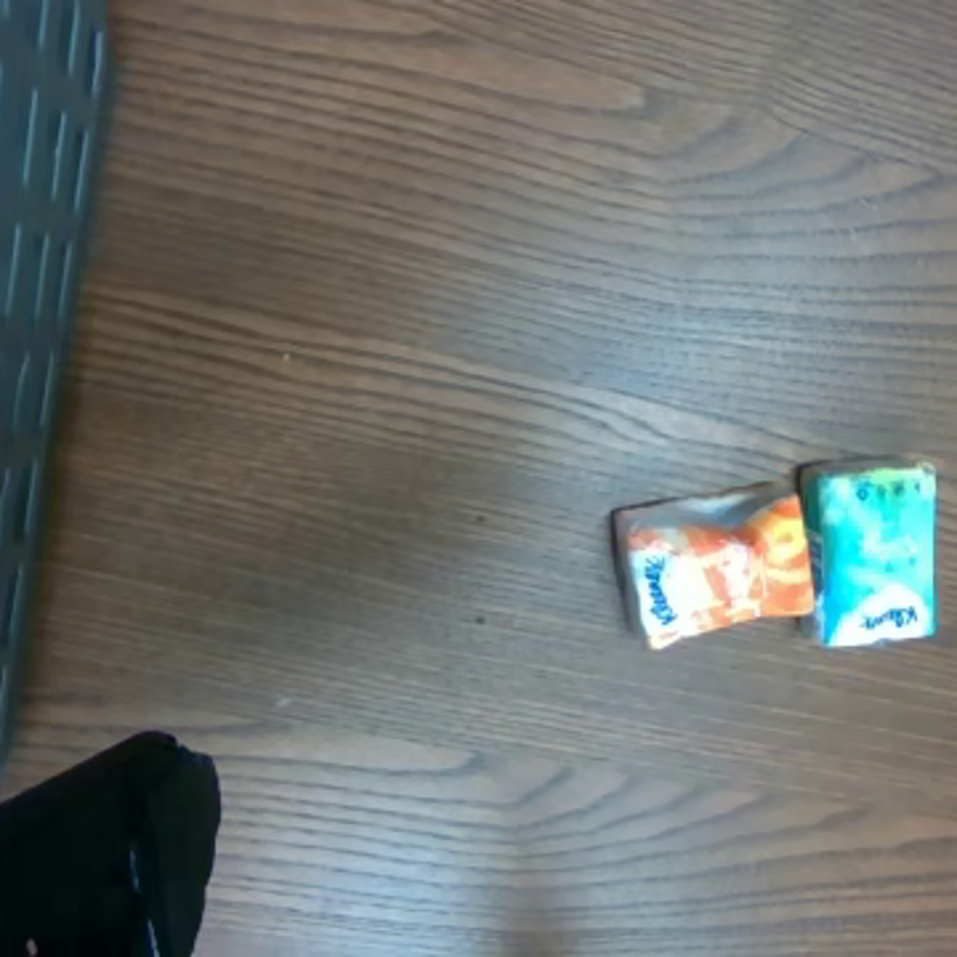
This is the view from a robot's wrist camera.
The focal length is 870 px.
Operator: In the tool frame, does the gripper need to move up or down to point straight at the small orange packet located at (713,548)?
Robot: Down.
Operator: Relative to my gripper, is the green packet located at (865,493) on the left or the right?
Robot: Right.
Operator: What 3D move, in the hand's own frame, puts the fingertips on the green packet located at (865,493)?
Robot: Right: 104 mm, down: 86 mm, forward: 241 mm.
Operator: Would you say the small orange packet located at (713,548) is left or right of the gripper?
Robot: Right.
